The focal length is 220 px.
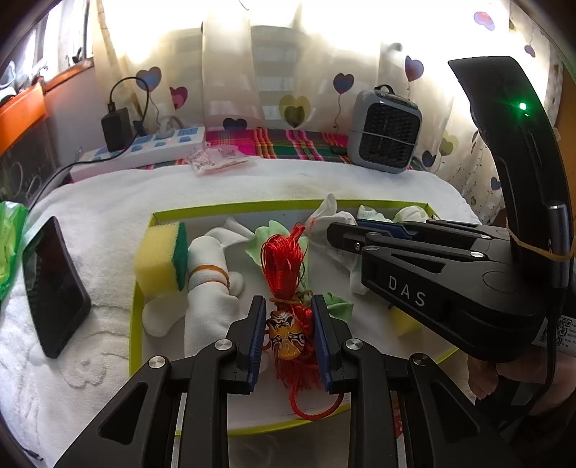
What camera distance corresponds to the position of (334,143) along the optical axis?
39.2 cm

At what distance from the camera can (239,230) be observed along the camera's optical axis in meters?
0.168

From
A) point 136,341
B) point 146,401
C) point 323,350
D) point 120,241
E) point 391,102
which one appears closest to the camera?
point 146,401

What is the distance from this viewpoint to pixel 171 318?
0.120m

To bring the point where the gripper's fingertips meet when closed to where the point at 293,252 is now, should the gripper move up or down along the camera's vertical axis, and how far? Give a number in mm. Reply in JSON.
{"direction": "up", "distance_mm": 31}

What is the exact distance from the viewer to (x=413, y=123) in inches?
10.51

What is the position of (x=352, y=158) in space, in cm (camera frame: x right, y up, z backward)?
(10.5, 13.9, -32.8)

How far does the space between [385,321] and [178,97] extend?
45.7 cm

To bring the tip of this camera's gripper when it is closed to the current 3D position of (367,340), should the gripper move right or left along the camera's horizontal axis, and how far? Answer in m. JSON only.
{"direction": "right", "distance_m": 0.057}

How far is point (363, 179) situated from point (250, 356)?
11.68 inches

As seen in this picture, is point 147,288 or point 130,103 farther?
point 130,103

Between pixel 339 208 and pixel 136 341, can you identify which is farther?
pixel 339 208

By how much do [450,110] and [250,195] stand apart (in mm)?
479

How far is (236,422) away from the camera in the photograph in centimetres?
9.6

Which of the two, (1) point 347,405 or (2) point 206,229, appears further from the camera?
(2) point 206,229

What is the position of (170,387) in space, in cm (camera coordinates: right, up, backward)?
(-4.0, -4.8, -5.6)

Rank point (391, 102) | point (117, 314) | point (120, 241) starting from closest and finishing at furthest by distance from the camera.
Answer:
point (117, 314) < point (120, 241) < point (391, 102)

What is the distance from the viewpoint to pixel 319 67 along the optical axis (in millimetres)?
299

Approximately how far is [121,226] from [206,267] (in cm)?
13.3

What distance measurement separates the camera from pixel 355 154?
1.043 ft

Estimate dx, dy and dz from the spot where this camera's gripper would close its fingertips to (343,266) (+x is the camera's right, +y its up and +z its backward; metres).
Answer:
(0.046, 0.017, -0.047)

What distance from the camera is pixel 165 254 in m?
0.102

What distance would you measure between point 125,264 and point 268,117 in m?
0.362

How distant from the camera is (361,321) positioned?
0.149 metres

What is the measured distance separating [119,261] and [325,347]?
0.589ft

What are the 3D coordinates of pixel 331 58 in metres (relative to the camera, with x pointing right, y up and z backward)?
(0.077, 0.328, -0.283)

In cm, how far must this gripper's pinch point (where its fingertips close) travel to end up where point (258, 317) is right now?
4.0
